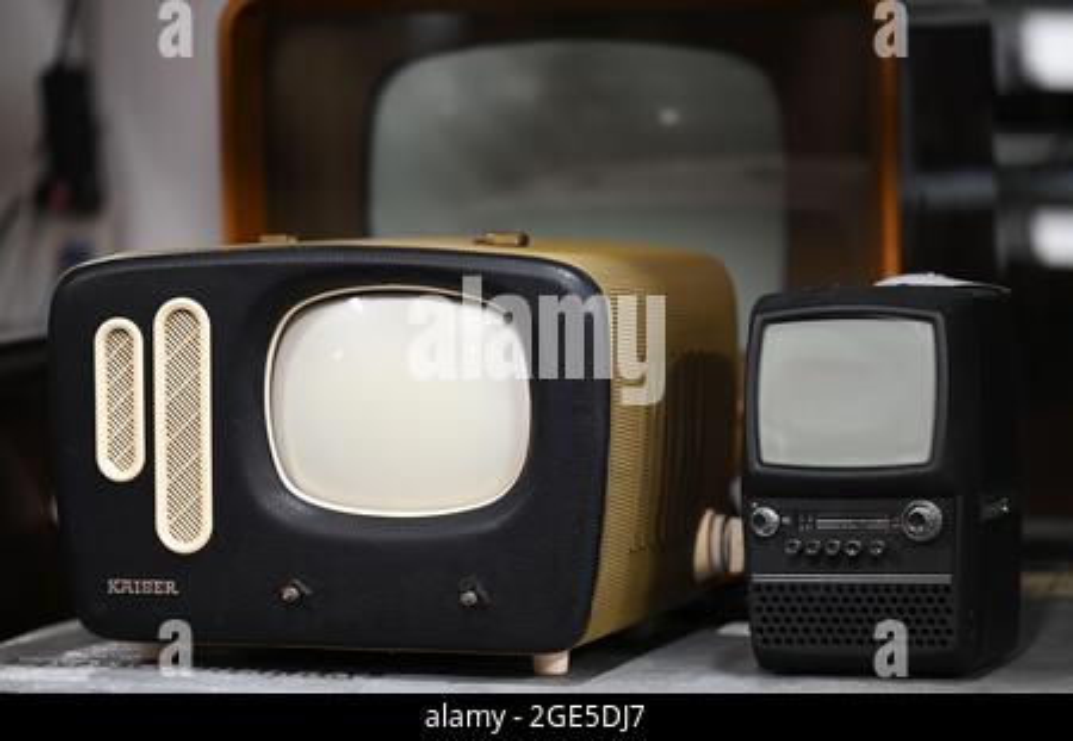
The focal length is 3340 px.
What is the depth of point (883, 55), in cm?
229.7
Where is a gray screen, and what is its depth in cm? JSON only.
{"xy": [590, 151], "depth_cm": 242.9}
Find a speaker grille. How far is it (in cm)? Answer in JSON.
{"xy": [182, 425], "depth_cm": 196.9}
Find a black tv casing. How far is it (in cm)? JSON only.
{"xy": [947, 480], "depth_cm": 188.5}
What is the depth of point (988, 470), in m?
1.927
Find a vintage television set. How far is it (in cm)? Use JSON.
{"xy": [389, 458], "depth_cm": 196.2}
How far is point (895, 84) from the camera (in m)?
2.303
